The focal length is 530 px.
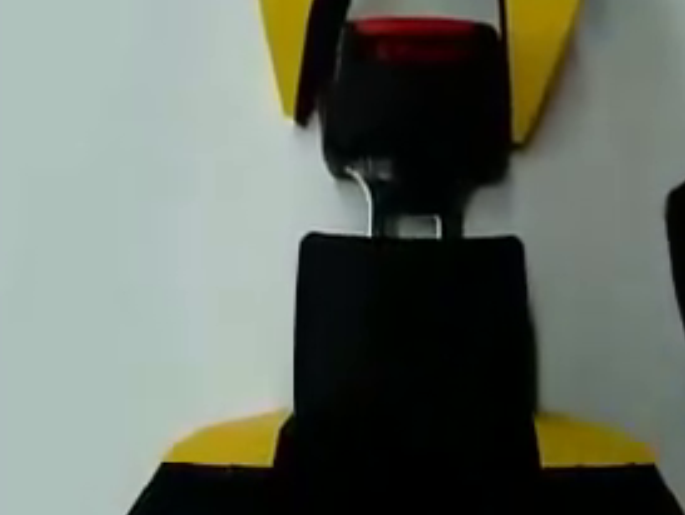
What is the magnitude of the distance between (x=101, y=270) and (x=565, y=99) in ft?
0.507

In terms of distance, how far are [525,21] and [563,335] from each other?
0.275 ft

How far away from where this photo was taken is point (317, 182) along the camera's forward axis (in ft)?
0.501

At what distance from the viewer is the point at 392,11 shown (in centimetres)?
16.8

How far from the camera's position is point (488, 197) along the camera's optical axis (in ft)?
0.476

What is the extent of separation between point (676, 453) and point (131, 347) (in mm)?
154

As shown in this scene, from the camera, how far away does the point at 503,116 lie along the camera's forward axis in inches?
5.20

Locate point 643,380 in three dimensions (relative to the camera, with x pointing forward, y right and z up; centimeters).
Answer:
(12.5, 8.0, -3.7)

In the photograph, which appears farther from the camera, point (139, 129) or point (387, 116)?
point (139, 129)

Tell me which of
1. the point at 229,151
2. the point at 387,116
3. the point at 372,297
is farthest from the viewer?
the point at 229,151

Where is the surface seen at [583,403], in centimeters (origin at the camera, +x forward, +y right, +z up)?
(12.6, 6.1, -4.0)

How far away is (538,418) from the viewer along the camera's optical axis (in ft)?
0.338

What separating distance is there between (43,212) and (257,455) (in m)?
0.118

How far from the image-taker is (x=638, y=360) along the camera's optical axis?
5.01 inches

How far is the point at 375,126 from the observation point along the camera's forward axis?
0.130m

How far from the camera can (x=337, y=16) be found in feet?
0.477

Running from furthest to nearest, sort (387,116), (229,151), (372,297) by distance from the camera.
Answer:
(229,151)
(387,116)
(372,297)

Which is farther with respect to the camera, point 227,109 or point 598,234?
point 227,109

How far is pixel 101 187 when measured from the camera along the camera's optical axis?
16.0 cm

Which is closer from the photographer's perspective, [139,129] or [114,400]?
[114,400]

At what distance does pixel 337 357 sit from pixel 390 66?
7.5 centimetres

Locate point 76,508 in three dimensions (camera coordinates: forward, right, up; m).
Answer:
(0.132, -0.080, -0.077)

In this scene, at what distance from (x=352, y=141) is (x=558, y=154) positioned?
63mm
